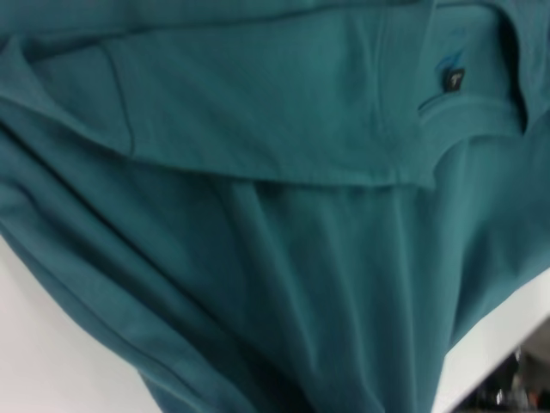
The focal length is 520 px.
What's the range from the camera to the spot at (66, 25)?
7.4 inches
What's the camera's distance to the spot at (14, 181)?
7.1 inches
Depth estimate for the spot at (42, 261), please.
7.2 inches
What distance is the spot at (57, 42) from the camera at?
7.3 inches
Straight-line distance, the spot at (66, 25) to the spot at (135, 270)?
3.7 inches
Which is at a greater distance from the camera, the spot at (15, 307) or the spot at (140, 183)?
The spot at (140, 183)
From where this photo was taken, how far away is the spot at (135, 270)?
8.0 inches
